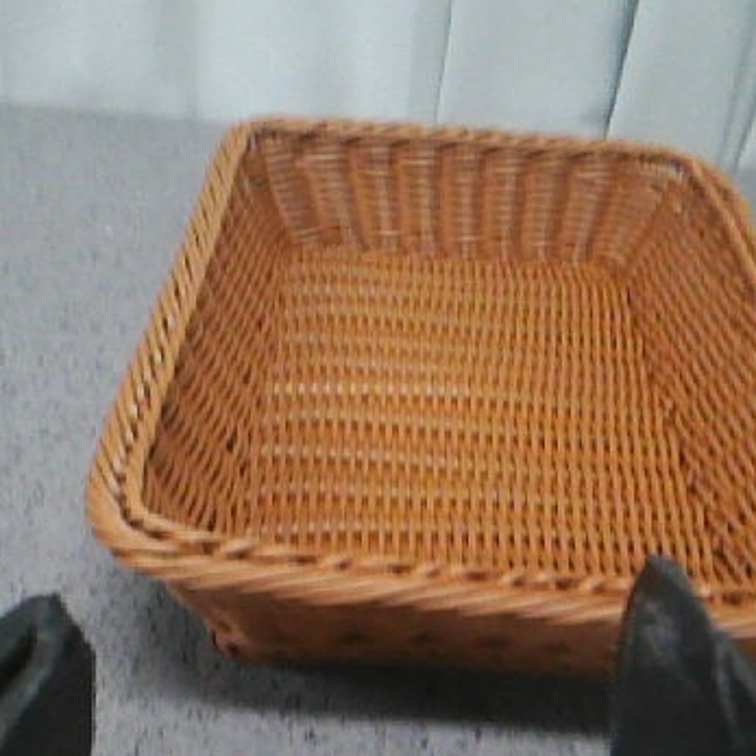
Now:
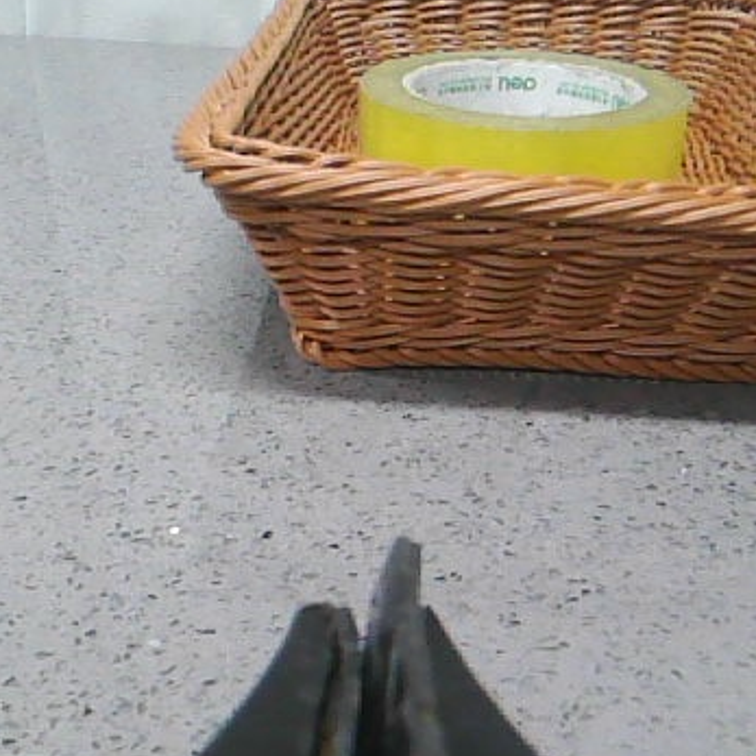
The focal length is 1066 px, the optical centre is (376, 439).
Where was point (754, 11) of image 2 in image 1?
[683, 171]
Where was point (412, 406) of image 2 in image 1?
[315, 718]
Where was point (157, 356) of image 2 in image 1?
hidden
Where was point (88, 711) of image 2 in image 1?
out of view
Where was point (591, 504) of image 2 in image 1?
out of view
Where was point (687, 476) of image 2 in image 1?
out of view
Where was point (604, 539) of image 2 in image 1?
out of view
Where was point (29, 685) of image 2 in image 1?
out of view
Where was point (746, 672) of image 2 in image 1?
out of view
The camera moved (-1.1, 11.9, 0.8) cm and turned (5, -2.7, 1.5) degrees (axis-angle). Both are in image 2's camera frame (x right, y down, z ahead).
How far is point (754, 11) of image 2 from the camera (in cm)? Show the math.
Same point in image 1: (683, 171)
Lens distortion: small
Corrected for the turn = (683, 171) rotated by (-5, 2.7, -1.5) degrees = (726, 256)
Shift in y = 256 - 11 = 245 px
Pixels from centre = 256 - 439 = -183 px
Depth = (focal length * move down - pixels from centre * move ahead) / shift = (1066 * 11.9 - (-183) * 0.8) / 245 = (12685.4 - (-146.4)) / 245 = 12831.8 / 245 = 52.4 cm
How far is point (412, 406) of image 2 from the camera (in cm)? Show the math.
Same point in image 1: (315, 718)
Lens distortion: small
Corrected for the turn = (315, 718) rotated by (-5, 2.7, -1.5) degrees = (373, 820)
Shift in y = 820 - 406 = 414 px
Pixels from centre = 820 - 439 = 381 px
Depth = (focal length * move down - pixels from centre * move ahead) / shift = (1066 * 11.9 - 381 * 0.8) / 414 = (12685.4 - 304.8) / 414 = 12380.6 / 414 = 29.9 cm
